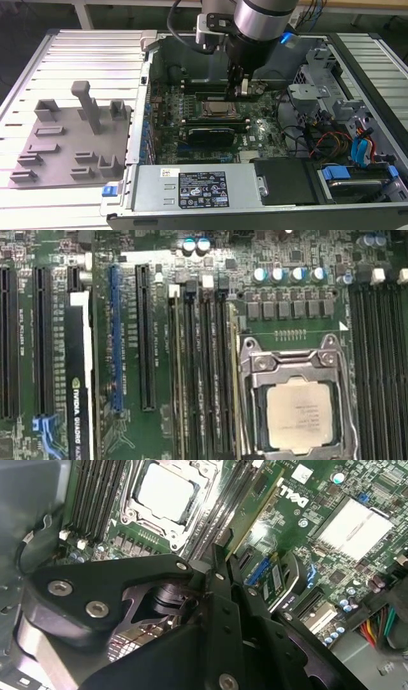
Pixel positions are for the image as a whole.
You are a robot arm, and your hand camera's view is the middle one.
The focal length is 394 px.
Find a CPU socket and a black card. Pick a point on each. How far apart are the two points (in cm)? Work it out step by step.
CPU socket: pixel (299, 414), depth ≈ 25.2 cm
Black card: pixel (79, 385), depth ≈ 17.5 cm
Difference in the image plane ≈ 11.9 cm
Depth difference = 25.2 - 17.5 = 7.7 cm
Total distance = sqrt(difference in the image plane^2 + depth difference^2) = sqrt(11.9^2 + 7.7^2) = 14.2 cm
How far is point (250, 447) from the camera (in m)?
0.25
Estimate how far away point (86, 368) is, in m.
0.17
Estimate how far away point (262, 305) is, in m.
0.26
